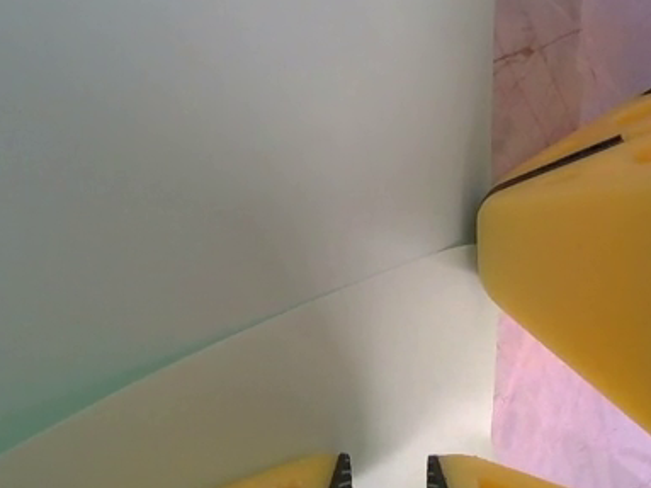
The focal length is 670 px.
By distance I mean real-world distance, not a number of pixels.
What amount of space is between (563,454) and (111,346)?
104mm

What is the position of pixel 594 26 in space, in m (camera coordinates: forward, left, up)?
(0.106, -0.044, 0.036)

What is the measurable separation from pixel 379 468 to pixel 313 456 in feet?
0.055

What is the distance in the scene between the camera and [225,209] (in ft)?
0.241

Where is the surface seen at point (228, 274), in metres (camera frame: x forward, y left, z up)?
(0.076, 0.011, -0.003)

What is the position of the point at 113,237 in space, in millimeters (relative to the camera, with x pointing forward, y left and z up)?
(67, 21, 1)

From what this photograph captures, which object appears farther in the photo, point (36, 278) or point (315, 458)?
point (315, 458)

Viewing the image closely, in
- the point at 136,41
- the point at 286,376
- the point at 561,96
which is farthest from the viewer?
the point at 561,96

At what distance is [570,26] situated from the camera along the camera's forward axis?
0.102m

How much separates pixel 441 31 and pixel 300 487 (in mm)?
60

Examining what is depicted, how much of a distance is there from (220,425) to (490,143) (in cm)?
5.4

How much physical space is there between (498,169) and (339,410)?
0.043 meters

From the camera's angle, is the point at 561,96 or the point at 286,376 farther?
the point at 561,96

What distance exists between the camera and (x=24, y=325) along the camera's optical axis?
64 millimetres

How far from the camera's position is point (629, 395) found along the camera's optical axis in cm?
7.6

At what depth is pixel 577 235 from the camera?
7.8cm

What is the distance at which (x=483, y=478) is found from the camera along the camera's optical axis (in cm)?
7.9

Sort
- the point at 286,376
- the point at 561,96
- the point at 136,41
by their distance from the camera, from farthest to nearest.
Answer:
1. the point at 561,96
2. the point at 286,376
3. the point at 136,41

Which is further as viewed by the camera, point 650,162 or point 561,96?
point 561,96

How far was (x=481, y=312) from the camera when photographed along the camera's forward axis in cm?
10.7

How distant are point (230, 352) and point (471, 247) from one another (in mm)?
42

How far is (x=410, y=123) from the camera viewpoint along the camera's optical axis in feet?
0.284

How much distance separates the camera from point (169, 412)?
0.248ft
